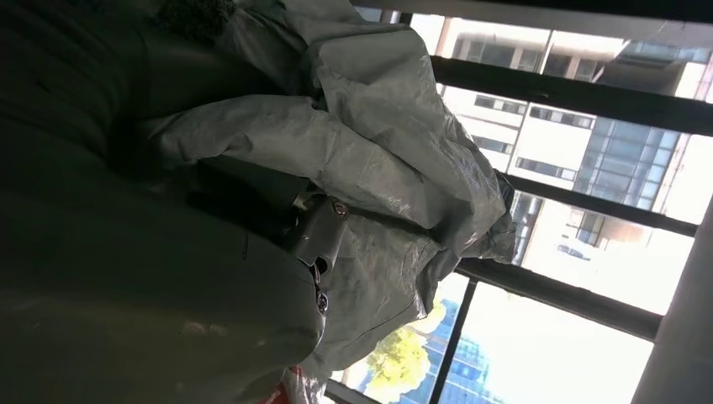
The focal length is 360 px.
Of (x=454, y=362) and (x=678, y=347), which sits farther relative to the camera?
(x=454, y=362)

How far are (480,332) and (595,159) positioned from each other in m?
1.270

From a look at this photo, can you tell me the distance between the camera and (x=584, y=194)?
211.9cm

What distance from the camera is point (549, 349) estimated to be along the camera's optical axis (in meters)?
2.185

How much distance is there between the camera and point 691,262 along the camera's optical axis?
173.6 centimetres

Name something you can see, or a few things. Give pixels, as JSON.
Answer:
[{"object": "held parcel", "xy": [377, 168]}]

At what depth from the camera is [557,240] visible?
2.175 m

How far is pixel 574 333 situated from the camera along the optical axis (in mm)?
2125

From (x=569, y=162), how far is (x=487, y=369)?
55.26 inches

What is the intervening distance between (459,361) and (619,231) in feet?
4.117

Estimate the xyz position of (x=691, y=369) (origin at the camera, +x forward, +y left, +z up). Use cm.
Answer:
(175.0, -162.7, -79.3)

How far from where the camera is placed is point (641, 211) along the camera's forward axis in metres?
1.983

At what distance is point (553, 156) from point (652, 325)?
1.048 meters

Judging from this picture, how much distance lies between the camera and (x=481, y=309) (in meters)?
2.339

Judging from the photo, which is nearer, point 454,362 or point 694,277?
point 694,277

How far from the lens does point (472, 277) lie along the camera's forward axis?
7.708ft

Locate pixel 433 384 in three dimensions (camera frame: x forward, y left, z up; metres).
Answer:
(2.438, -0.519, -1.199)
